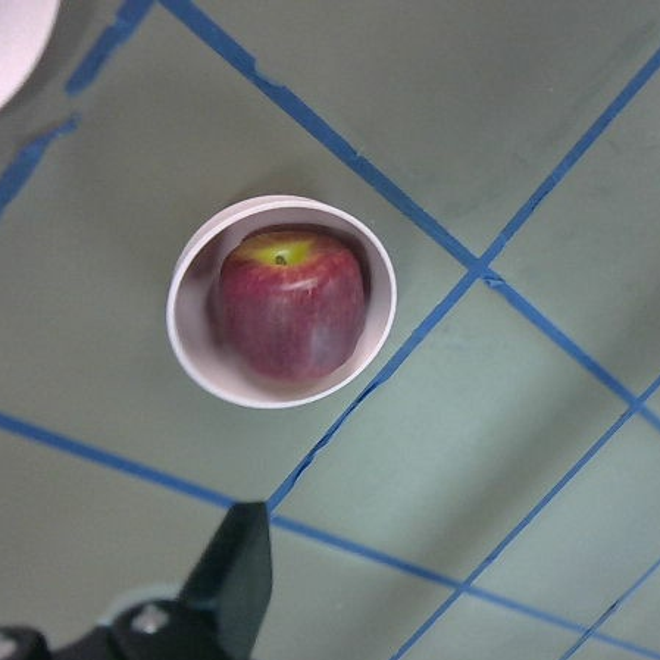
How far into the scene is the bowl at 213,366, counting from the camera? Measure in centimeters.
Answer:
Around 37.2 cm.
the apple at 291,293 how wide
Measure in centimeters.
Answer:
About 7.5 cm across.
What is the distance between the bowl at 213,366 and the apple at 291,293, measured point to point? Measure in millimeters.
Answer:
That's roughly 68 mm.
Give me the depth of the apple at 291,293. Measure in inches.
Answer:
Its depth is about 13.4 in.
